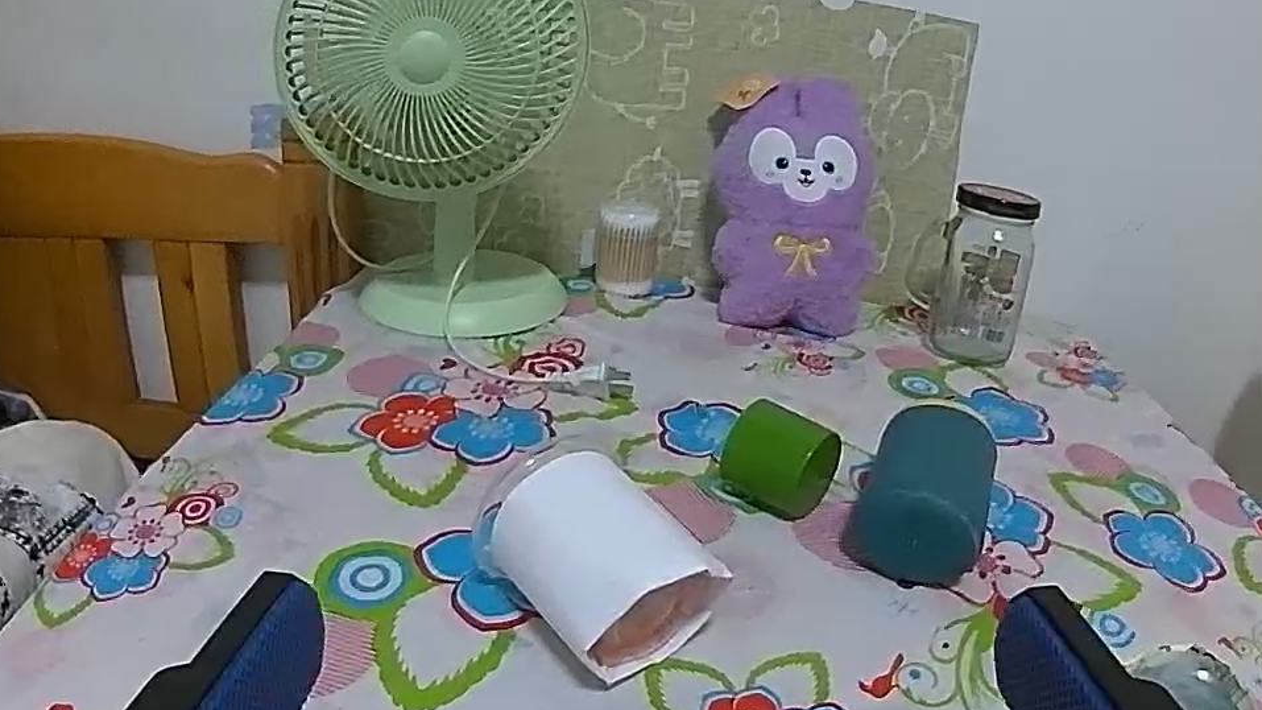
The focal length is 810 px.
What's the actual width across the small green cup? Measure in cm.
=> 6.1 cm
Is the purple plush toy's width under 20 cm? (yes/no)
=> yes
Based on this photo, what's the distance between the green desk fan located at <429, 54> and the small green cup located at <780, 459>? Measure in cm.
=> 33.2 cm
